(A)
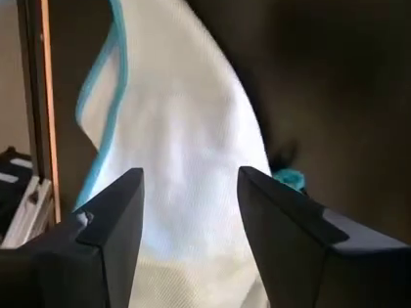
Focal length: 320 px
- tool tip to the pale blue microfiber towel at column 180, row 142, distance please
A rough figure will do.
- 7 cm
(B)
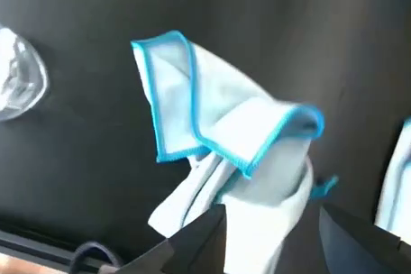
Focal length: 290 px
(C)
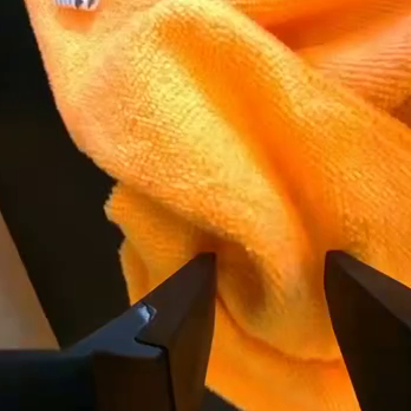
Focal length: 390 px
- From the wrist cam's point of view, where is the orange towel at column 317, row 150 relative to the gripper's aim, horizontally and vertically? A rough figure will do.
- Right: 1 cm, then up: 3 cm
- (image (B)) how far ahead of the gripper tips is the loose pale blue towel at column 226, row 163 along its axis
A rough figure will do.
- 10 cm
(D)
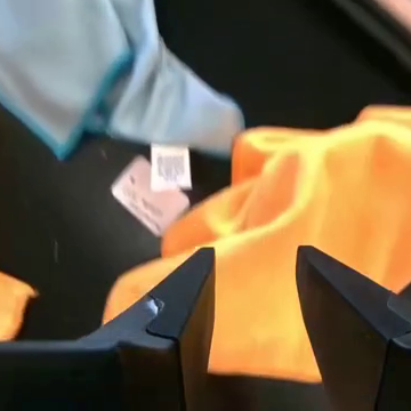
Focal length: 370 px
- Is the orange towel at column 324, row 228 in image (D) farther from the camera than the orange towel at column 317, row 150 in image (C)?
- Yes
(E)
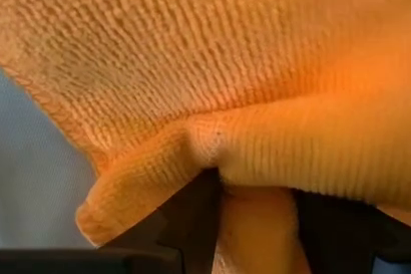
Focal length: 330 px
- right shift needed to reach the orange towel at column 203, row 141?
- No
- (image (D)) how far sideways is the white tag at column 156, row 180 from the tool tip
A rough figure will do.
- Left: 6 cm
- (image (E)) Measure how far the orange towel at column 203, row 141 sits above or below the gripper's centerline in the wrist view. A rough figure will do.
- Up: 2 cm
